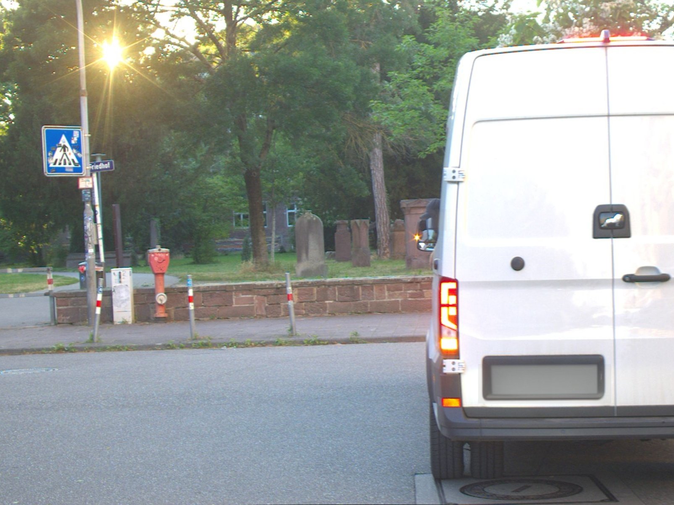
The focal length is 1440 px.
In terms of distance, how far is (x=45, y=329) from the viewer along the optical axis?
2443cm

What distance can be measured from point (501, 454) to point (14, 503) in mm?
2909

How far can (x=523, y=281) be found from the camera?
7695mm

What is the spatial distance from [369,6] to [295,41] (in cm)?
309

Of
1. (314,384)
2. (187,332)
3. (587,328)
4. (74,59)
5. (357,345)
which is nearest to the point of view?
(587,328)

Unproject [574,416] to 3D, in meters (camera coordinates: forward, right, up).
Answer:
(7.68, 1.26, -0.87)

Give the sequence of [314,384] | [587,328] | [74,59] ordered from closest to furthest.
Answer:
[587,328] < [314,384] < [74,59]

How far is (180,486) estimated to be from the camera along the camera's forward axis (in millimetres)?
8905

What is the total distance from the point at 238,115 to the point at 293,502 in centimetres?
3190

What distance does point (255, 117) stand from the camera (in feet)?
146

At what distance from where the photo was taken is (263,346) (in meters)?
21.0

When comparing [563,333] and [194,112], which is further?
[194,112]

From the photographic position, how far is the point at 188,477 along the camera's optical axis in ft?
30.5

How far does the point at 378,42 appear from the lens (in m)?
43.7

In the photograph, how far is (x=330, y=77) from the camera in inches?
1524

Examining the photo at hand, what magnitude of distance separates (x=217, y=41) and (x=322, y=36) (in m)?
11.1

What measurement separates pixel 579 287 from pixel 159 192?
65824mm

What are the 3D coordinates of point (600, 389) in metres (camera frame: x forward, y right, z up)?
(7.67, 1.40, -0.73)

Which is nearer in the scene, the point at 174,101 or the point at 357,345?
the point at 357,345

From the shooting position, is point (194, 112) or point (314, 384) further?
point (194, 112)

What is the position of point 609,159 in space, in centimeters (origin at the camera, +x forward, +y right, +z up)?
(771, 146, 50)

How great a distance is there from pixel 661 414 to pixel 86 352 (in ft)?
48.1

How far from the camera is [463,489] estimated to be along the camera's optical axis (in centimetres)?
826
